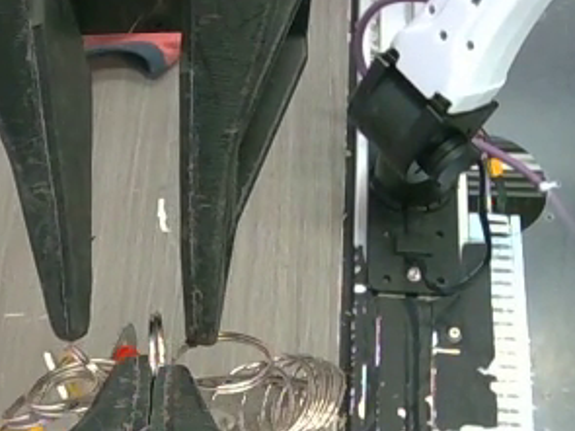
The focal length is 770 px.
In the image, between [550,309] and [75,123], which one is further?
[550,309]

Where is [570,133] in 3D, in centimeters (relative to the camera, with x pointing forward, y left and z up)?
(68.1, -22.8, 6.5)

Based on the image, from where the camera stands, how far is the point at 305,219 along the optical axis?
2.120 ft

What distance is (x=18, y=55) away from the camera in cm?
12.9

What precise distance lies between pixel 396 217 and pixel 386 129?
11.0 centimetres

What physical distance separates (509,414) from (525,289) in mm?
99

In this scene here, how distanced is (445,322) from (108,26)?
0.468m

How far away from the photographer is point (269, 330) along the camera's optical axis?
602mm

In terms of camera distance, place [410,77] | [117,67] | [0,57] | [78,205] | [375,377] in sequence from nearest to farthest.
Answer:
[0,57]
[78,205]
[410,77]
[375,377]
[117,67]

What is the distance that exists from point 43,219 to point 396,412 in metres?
0.473

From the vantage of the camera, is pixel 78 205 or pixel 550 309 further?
pixel 550 309

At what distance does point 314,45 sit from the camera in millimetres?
727

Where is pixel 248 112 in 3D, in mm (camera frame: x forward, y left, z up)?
(137, 7, 18)

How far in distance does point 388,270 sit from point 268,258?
0.312 ft

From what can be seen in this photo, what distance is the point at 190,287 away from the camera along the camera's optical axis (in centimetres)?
14.7

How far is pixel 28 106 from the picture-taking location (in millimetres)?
133

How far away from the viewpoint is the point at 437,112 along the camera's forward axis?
0.515m

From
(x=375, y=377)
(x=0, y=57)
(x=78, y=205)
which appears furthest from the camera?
(x=375, y=377)

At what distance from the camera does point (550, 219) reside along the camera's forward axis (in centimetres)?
64.4

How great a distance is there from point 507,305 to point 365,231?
0.120 m

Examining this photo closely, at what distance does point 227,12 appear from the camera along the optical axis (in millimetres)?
130

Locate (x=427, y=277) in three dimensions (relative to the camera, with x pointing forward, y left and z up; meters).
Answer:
(0.611, -0.106, -0.049)

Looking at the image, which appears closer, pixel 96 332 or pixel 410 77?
pixel 410 77
